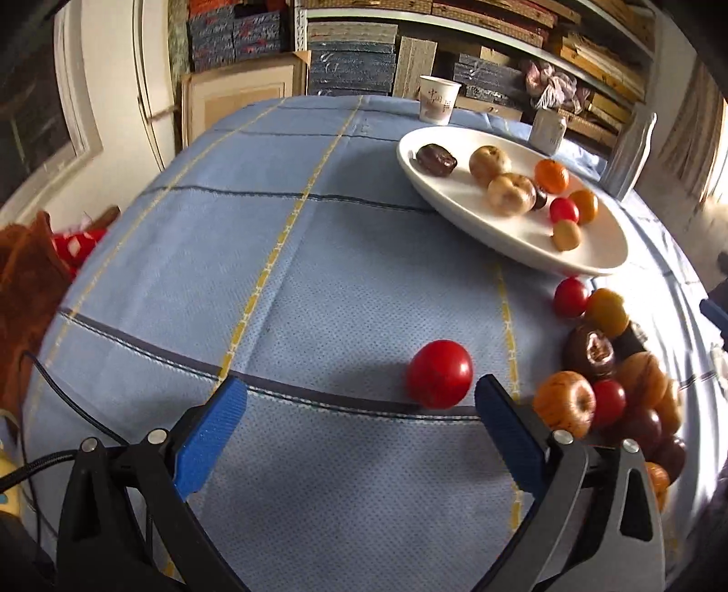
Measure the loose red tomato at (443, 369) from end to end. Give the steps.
Real size: about 3.2 cm
Opposite edges: (420, 405), (460, 344)
Size in the image = sqrt((460 - 420)^2 + (405 - 344)^2) = 73 px
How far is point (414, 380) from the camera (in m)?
0.116
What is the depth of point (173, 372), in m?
0.126
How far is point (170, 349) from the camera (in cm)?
13.4
